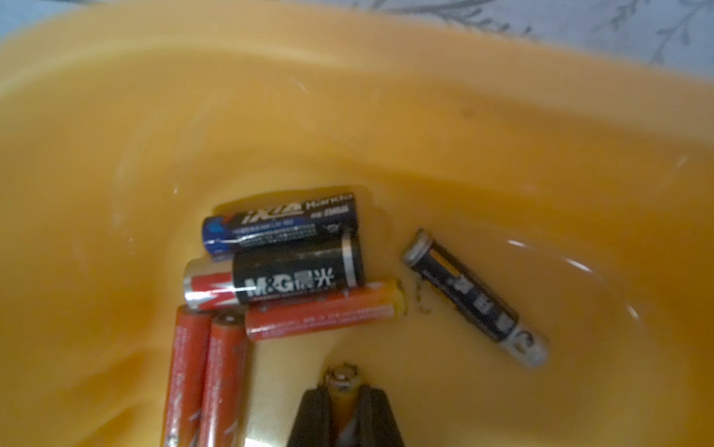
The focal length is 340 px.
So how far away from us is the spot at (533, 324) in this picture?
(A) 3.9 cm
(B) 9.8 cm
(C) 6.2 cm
(B) 9.8 cm
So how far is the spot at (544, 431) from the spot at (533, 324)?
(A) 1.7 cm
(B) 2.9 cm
(B) 2.9 cm
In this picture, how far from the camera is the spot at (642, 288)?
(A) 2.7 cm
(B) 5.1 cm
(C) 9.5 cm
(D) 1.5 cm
(C) 9.5 cm
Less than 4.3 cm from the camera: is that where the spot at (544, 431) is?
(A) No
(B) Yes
(A) No
